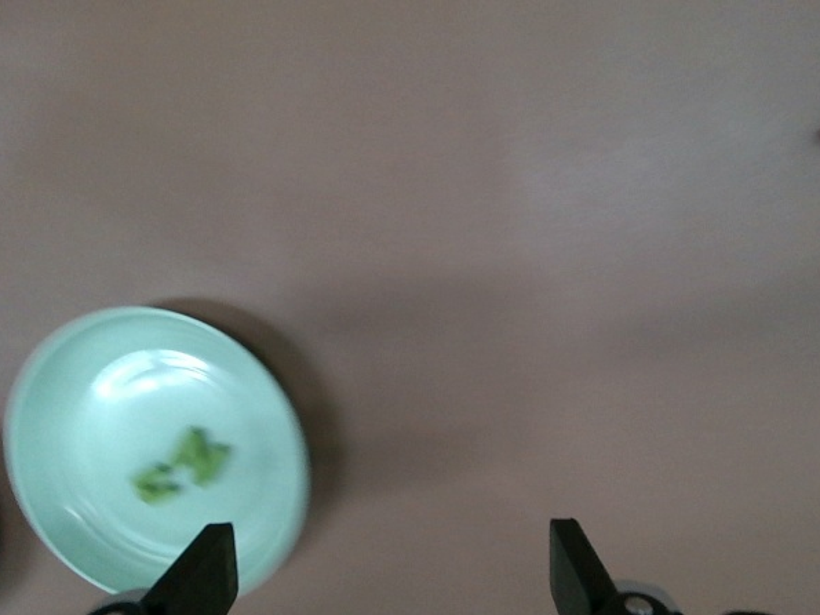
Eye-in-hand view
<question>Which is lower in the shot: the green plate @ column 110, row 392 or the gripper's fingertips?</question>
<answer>the gripper's fingertips</answer>
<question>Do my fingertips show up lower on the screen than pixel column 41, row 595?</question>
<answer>no</answer>
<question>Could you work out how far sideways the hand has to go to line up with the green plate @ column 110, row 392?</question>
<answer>left: 20.1 cm</answer>
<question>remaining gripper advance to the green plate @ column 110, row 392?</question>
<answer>19.4 cm</answer>
